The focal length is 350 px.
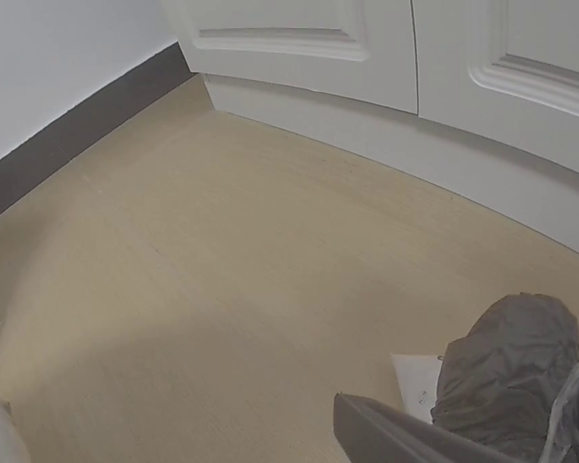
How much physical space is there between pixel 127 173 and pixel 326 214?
1.159 feet

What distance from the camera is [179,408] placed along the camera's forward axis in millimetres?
271

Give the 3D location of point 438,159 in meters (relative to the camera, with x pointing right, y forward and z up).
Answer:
(0.156, 0.368, 0.071)

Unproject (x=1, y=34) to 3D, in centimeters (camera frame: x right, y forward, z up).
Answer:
(-48.6, 43.3, 36.8)

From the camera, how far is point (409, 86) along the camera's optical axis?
0.32m

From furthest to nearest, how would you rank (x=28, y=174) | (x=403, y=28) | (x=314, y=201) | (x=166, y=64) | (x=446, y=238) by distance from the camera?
(x=166, y=64) > (x=28, y=174) > (x=314, y=201) > (x=446, y=238) > (x=403, y=28)

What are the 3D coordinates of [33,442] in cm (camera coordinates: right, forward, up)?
(-23.1, 24.8, -21.3)

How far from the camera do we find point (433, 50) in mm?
278

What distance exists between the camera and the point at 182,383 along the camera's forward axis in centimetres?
28.6

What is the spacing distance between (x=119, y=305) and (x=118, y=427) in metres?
0.14

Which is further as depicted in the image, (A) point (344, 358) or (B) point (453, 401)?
(A) point (344, 358)

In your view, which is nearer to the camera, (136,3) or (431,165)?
(431,165)

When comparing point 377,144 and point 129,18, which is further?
point 129,18

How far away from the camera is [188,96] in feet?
2.32

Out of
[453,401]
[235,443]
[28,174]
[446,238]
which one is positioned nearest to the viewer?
[453,401]

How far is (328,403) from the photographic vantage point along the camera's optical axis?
0.26 m

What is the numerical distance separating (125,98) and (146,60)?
9.8 centimetres

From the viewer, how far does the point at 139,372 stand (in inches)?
11.70

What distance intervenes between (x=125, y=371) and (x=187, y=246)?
0.533 ft

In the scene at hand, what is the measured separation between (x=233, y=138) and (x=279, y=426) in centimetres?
42.2

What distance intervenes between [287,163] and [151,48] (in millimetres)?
459

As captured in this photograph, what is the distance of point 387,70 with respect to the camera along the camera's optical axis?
1.058ft

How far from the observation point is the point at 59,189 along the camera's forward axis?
56.6cm
